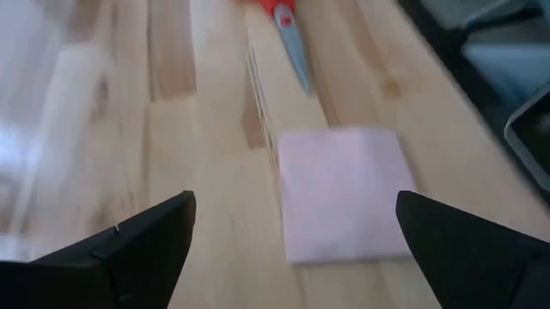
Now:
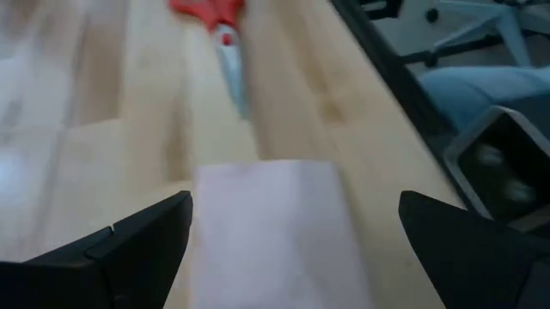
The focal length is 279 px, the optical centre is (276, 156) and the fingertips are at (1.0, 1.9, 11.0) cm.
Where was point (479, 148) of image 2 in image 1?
[542, 119]
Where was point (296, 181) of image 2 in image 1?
[365, 148]
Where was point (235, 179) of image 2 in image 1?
[311, 147]
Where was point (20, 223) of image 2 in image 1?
[128, 181]
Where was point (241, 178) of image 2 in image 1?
[315, 146]
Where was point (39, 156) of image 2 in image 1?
[133, 128]
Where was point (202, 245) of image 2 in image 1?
[288, 199]
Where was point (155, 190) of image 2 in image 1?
[238, 155]
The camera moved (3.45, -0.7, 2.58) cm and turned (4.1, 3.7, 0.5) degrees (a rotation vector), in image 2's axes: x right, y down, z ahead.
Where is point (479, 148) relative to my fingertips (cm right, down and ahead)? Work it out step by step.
In image 1: (542, 119)
Lens distortion: small
With the camera's turn undone = (542, 119) rotated by (-4.1, -3.7, -0.5) degrees = (508, 139)
Parallax in x = 508 - 479 = 29 px
Pixels from centre = 508 - 276 = 232 px
Depth = (focal length × move right - pixels from centre × move ahead) / parallax = (279 × 3.45 - 232 × 2.58) / 29 = (962.55 - 598.56) / 29 = 363.99 / 29 = 12.6 cm
Right of the camera = (x - centre x) × depth / focal length = (479 - 276) × 12.6 / 279 = 9.2 cm
Down from the camera = (y - centre y) × depth / focal length = (148 - 156) × 12.6 / 279 = -0.4 cm
Offset = (right, down, depth) - fingertips = (9.2, -0.4, 12.6) - (1.0, 1.9, 11.0) = (8.2, -2.3, 1.6) cm
Would the fingertips close on that exact spot? no
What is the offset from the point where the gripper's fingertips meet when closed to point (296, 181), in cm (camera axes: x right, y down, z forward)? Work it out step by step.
In image 1: (365, 148)
Lens distortion: small
With the camera's turn undone = (365, 148) rotated by (-4.1, -3.7, -0.5) degrees = (346, 167)
Parallax in x = 346 - 296 = 50 px
Pixels from centre = 346 - 276 = 70 px
Depth = (focal length × move right - pixels from centre × move ahead) / parallax = (279 × 3.45 - 70 × 2.58) / 50 = (962.55 - 180.6) / 50 = 781.95 / 50 = 15.6 cm
Right of the camera = (x - centre x) × depth / focal length = (296 - 276) × 15.6 / 279 = 1.1 cm
Down from the camera = (y - centre y) × depth / focal length = (181 - 156) × 15.6 / 279 = 1.4 cm
Offset = (right, down, depth) - fingertips = (1.1, 1.4, 15.6) - (1.0, 1.9, 11.0) = (0.1, -0.5, 4.6) cm
Would the fingertips close on that exact spot? no
